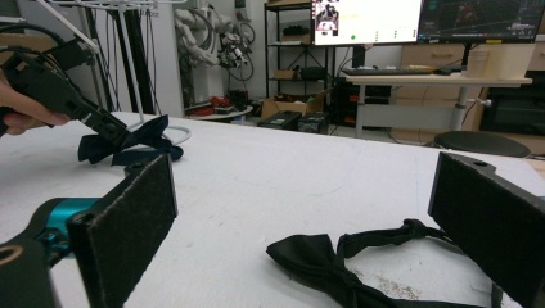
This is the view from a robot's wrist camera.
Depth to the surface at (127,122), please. Around 22.8 in.
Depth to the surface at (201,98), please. Around 125.3 in.
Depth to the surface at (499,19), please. Around 55.9 in.
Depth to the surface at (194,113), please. Around 118.8 in.
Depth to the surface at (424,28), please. Around 61.9 in.
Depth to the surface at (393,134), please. Around 102.6 in.
